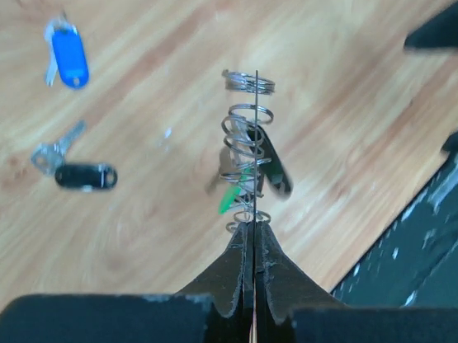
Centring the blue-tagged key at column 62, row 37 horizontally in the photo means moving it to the right.
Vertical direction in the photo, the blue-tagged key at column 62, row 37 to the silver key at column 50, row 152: down.
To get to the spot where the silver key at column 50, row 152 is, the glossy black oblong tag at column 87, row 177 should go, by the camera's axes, 0.03 m left, 0.02 m up and 0.00 m back.
